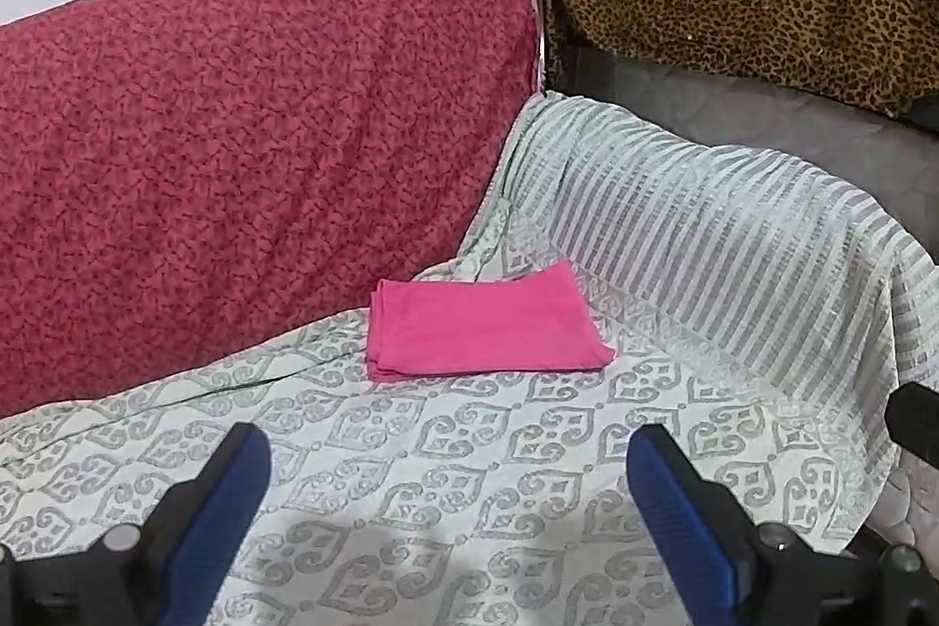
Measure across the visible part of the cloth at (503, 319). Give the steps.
Actual span: about 28.6 cm
Opposite edges: (370, 327), (590, 315)
Span in pixels = sqrt((590 - 370)^2 + (327 - 315)^2) = 220 px
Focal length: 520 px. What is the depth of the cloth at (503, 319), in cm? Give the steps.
Distance = focal length * actual span / span in pixels = 520 * 28.6 / 220 = 67.6 cm
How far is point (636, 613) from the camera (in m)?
0.315
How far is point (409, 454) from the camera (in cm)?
49.8
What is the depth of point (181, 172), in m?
0.534
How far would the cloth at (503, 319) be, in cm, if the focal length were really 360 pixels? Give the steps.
Distance = focal length * actual span / span in pixels = 360 * 28.6 / 220 = 46.8 cm
